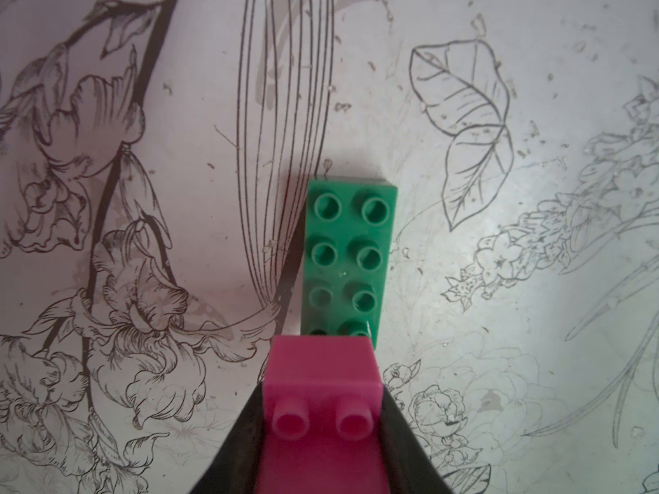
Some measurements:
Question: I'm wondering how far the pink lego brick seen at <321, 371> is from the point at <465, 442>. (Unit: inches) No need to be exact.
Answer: 5 inches

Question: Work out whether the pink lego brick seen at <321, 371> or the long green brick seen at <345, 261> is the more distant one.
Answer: the long green brick

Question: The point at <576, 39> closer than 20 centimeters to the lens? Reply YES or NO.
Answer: YES

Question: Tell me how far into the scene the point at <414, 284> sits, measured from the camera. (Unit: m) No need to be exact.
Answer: 0.13 meters

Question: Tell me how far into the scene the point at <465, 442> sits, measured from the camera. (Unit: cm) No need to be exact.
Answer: 15 centimeters

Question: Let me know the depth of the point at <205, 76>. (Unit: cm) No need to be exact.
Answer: 10 centimeters

